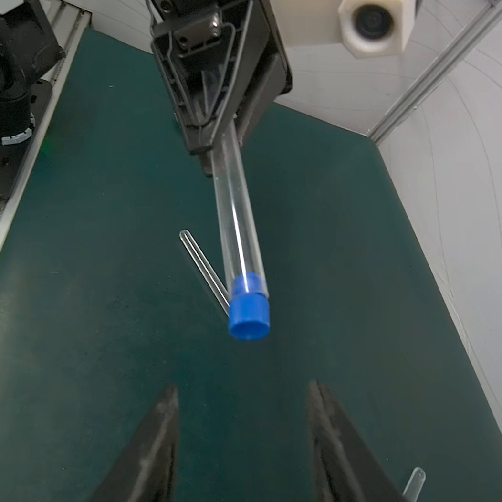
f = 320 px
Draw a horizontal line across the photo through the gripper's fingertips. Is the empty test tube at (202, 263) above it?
yes
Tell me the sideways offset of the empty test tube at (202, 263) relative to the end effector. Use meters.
0.054 m left
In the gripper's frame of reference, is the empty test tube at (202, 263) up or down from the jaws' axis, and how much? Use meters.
0.157 m down
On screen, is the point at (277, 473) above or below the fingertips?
below
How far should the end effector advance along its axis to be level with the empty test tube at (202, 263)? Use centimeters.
about 30.2 cm
